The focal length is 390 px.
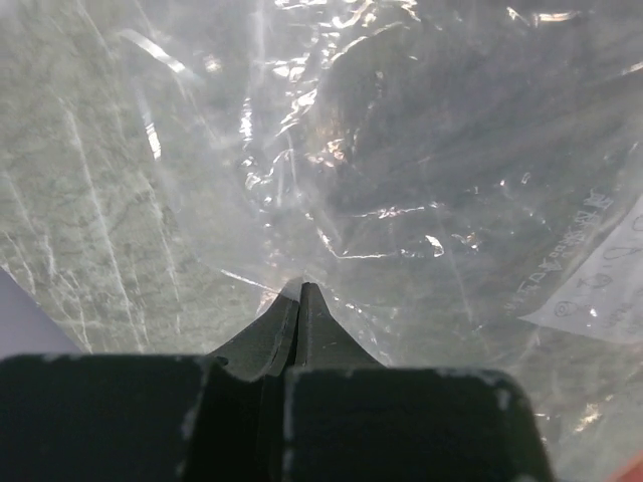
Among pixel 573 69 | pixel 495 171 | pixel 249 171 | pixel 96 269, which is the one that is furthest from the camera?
pixel 96 269

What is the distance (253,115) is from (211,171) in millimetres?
36

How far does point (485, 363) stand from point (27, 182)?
10.52 inches

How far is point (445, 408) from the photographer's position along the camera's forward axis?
3.1 cm

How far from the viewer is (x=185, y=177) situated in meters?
0.18

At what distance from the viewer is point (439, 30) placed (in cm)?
12.6

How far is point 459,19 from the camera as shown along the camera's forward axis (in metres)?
0.12

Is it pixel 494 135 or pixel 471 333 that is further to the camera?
pixel 471 333

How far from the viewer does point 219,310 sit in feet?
0.79

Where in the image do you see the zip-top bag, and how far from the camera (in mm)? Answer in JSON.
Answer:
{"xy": [402, 171], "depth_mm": 158}

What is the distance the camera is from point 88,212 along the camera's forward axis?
0.21 m

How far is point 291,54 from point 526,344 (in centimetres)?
17.9

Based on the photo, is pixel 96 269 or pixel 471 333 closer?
pixel 471 333

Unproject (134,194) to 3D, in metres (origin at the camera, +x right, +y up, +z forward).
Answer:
(-0.094, 0.025, 0.197)

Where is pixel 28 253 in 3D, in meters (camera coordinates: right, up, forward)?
(-0.184, -0.006, 0.246)

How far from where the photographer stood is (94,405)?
3.1 cm

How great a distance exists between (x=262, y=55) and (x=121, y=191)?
105mm

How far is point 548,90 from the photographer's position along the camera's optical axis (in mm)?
130
